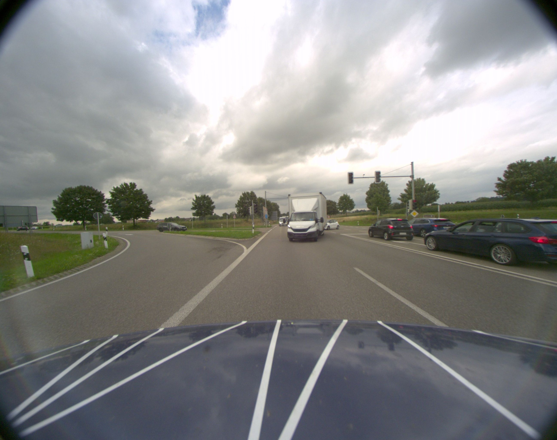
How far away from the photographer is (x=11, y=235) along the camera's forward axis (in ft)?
62.0

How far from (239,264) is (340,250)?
535cm

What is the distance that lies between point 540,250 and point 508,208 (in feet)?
196

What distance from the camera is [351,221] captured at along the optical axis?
52.3 m

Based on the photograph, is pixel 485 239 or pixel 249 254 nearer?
pixel 485 239

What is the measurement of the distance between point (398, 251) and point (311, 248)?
4.25m

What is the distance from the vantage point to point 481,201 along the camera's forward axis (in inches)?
2122

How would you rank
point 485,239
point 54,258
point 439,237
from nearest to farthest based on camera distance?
point 485,239
point 439,237
point 54,258

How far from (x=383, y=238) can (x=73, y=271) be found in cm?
1764

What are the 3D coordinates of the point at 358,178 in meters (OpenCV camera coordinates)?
(8.75, -4.81, 21.70)

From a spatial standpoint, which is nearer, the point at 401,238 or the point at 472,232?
the point at 472,232

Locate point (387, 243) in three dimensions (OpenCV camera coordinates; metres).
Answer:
(6.83, 1.35, 12.42)

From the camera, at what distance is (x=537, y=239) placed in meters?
5.26

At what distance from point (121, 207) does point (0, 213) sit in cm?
1864

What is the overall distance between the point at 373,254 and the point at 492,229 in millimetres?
3941

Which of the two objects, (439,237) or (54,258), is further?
(54,258)

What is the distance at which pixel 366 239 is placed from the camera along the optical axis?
14.9 meters

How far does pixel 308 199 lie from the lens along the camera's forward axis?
15567 millimetres

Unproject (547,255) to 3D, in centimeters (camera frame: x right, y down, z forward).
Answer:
(694, 87, 507)

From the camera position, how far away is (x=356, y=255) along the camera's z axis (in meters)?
8.78

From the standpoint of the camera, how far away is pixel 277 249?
36.2ft

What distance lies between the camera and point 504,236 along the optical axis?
5994 mm

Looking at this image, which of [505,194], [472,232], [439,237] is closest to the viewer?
[472,232]
